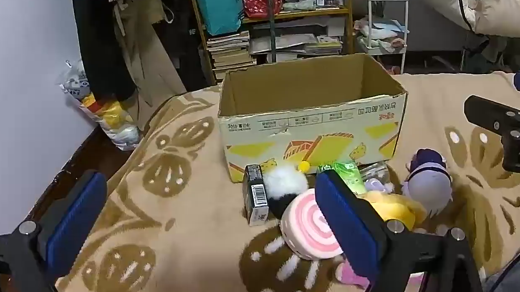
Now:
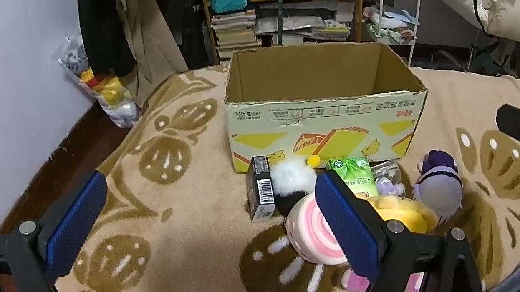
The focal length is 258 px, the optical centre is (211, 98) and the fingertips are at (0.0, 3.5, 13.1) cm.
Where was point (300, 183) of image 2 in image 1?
[291, 186]
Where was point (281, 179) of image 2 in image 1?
[274, 184]
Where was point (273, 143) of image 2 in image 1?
[264, 152]
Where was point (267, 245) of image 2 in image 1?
[264, 246]
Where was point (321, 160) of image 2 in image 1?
[311, 166]
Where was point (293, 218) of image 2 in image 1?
[286, 219]
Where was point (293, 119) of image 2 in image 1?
[280, 128]
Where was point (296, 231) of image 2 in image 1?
[289, 231]
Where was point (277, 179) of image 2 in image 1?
[270, 184]
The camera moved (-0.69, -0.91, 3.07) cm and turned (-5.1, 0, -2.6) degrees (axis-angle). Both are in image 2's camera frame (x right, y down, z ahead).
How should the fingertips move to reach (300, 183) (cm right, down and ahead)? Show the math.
Match in image 1: (291, 186)
Lens distortion: too large to triangulate
Depth ~ 25.4 cm
Right of the camera ~ 9.5 cm
Down from the camera ~ 9.0 cm
Offset = (right, down, depth) - fingertips = (9.5, 9.0, 25.4) - (0.0, 3.5, 13.1) = (9.5, 5.5, 12.3) cm
Between the fingers? no
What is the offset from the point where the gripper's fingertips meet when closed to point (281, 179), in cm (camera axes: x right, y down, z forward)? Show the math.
Match in image 1: (274, 184)
Lens distortion: small
With the camera's turn undone = (274, 184) rotated by (5.1, 0, 2.6) degrees = (269, 162)
Parallax in y = 162 - 179 = -17 px
Pixels from centre = 162 - 98 = 64 px
Depth = (focal length * move down - pixels from centre * move ahead) / parallax = (258 * (-0.91) - 64 * 3.07) / (-17) = (-234.78 - 196.48) / (-17) = -431.26 / (-17) = 25.4 cm
Right of the camera ~ 7.4 cm
Down from the camera ~ 8.4 cm
Offset = (right, down, depth) - fingertips = (7.4, 8.4, 25.4) - (0.0, 3.5, 13.1) = (7.4, 4.9, 12.3) cm
Between the fingers? no
